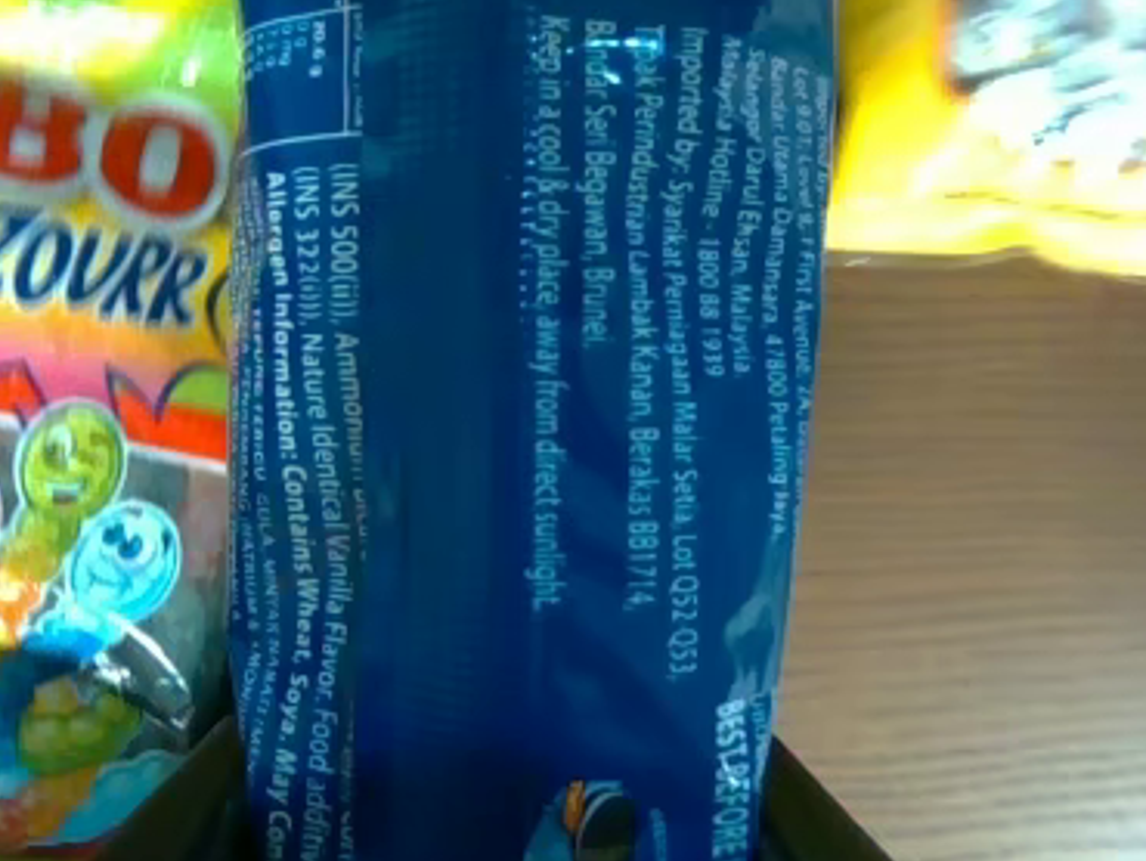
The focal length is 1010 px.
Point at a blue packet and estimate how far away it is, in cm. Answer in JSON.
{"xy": [540, 165], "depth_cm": 6.3}
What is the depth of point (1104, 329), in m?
0.242
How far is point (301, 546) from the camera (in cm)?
7.1
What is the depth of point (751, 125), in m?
0.066
